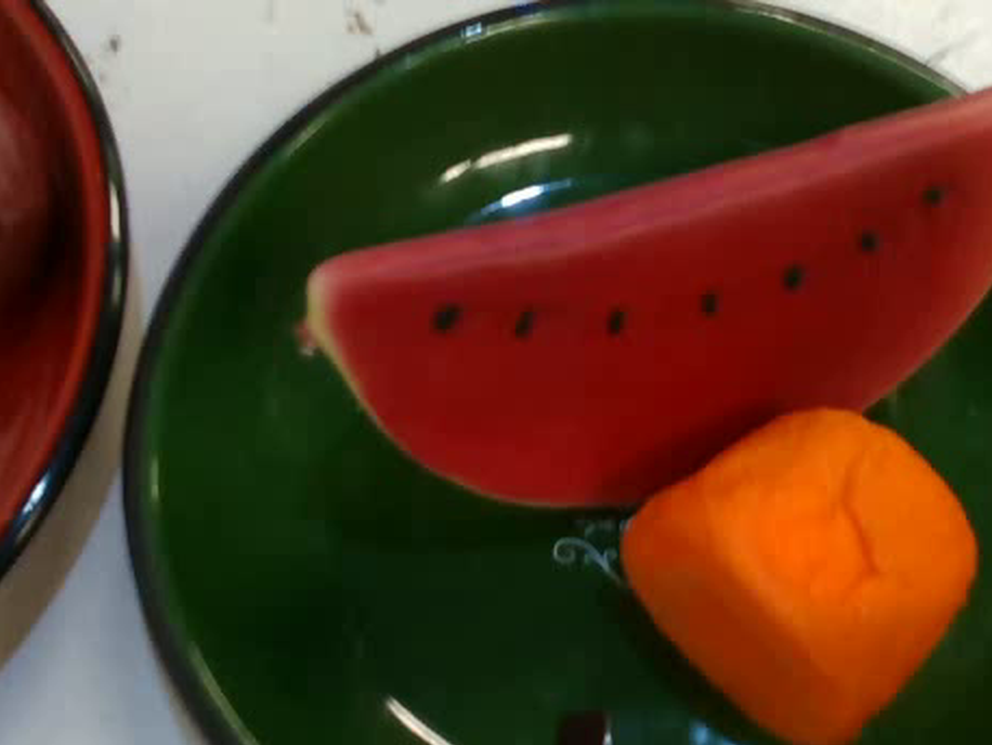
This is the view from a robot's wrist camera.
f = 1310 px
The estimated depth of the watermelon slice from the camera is 25.6 centimeters.
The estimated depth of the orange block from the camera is 24.1 centimeters.
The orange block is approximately 6.6 centimeters in width.
